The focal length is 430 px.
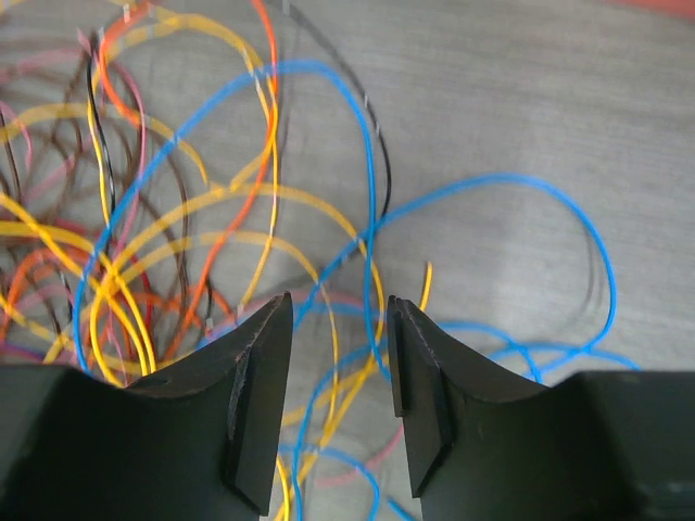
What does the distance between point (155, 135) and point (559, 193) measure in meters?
0.174

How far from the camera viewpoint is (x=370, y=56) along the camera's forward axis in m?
0.178

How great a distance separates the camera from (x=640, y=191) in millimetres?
172

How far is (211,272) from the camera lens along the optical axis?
0.610ft

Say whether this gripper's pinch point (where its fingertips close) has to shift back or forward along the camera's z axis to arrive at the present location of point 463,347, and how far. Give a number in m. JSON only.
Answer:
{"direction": "back", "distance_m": 0.051}

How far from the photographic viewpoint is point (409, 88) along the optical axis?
0.178m

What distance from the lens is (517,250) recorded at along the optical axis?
0.177m

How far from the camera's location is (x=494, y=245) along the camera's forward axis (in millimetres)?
177

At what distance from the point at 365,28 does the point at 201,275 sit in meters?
0.126

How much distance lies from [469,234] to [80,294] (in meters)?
0.159

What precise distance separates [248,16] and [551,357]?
194mm

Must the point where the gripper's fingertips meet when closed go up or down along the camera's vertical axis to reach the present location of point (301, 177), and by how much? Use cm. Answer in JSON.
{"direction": "up", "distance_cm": 5.3}

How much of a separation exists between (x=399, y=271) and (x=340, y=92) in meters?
0.080

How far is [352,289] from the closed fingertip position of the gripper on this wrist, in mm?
33

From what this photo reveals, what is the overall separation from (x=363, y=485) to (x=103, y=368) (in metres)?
0.121

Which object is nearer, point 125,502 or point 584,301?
point 125,502

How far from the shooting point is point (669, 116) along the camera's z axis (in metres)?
0.170

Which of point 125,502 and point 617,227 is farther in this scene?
point 617,227

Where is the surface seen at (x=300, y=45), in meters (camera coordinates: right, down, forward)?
(-0.021, -0.092, 0.180)

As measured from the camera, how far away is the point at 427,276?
0.587 feet

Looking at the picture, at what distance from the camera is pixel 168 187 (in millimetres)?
186

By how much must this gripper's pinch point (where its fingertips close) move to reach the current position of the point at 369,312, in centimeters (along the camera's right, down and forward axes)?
(1.1, 0.4, 3.2)

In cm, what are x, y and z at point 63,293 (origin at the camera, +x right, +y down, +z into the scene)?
(-12.9, 1.5, 19.0)

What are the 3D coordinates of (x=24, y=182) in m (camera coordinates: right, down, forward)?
(-0.146, -0.035, 0.189)
